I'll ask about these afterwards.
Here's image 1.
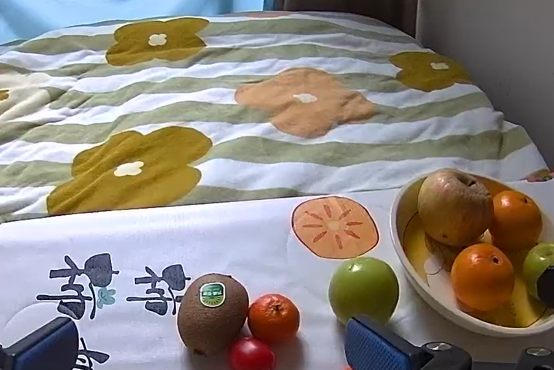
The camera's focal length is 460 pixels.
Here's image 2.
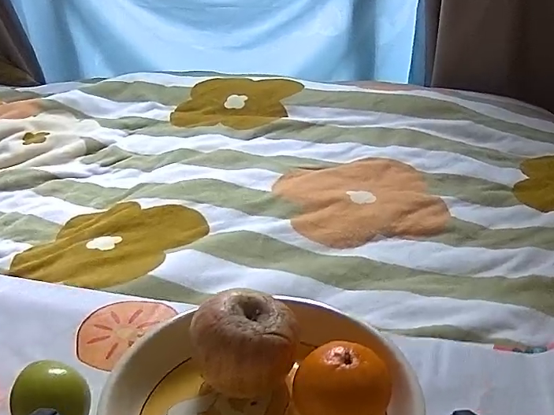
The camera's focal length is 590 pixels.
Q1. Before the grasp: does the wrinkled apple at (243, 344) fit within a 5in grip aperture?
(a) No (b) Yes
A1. (b) Yes

